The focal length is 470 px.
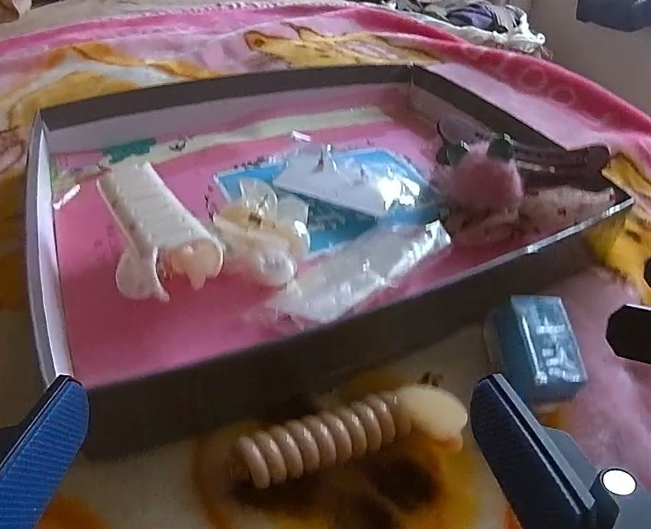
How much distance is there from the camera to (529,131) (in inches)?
11.85

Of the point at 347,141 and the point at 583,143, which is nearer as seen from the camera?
the point at 347,141

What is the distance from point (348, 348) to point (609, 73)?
1745mm

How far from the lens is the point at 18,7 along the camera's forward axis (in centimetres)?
72.3

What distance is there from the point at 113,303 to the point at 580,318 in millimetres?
221

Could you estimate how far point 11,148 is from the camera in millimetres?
283

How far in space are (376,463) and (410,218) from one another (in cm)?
14.2

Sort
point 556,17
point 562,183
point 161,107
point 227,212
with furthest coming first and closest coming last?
point 556,17
point 161,107
point 562,183
point 227,212

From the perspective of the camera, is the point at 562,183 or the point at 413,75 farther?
the point at 413,75

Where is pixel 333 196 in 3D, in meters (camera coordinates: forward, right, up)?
(0.245, 0.005, 0.035)

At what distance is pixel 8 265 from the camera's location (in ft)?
0.641

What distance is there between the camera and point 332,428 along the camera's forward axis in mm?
139

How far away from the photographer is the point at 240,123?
324 millimetres

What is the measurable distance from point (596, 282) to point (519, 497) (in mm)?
190

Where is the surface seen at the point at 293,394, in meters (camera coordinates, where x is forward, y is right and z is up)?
(0.161, -0.010, -0.045)

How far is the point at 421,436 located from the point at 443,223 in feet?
0.418

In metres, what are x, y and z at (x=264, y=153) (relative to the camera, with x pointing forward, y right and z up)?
(0.295, -0.039, 0.071)

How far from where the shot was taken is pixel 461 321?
0.192 metres

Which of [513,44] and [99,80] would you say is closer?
[99,80]

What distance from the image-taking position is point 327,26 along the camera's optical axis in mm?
595

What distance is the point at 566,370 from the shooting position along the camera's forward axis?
0.535 feet

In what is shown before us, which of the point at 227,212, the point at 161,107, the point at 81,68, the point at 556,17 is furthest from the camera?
the point at 556,17

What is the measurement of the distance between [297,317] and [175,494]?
0.079 meters
